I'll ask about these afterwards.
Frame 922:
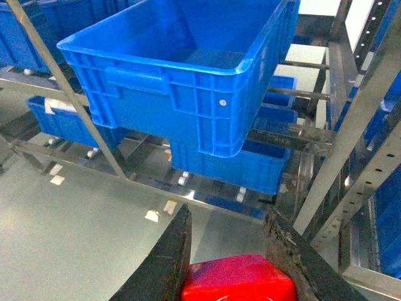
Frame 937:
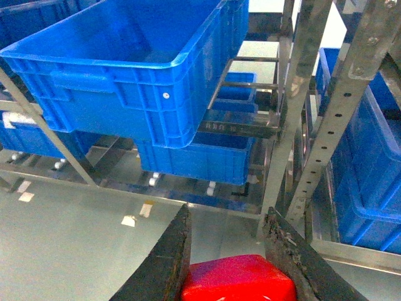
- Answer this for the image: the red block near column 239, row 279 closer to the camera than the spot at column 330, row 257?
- Yes
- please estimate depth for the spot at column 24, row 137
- Around 103.6 cm
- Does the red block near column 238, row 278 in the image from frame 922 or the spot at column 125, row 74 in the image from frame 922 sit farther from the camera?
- The spot at column 125, row 74 in the image from frame 922
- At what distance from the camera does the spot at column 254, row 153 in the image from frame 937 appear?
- Around 109.7 cm
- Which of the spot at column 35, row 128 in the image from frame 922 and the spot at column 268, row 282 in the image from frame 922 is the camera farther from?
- The spot at column 35, row 128 in the image from frame 922
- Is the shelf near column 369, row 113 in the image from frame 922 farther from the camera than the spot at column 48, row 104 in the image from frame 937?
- No
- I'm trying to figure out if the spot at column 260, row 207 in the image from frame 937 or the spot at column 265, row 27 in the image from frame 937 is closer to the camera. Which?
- The spot at column 260, row 207 in the image from frame 937
